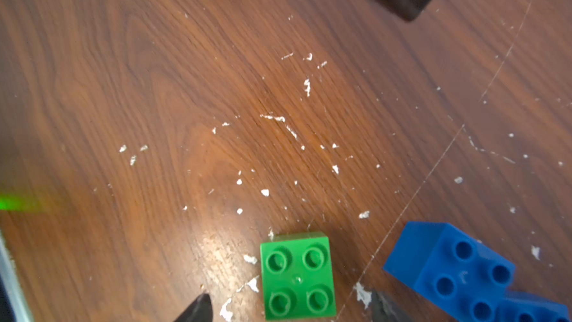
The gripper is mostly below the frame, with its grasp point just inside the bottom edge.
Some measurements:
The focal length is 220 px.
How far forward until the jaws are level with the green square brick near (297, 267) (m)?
0.011
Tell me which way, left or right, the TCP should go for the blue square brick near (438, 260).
right
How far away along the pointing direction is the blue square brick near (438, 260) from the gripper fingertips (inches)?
0.4
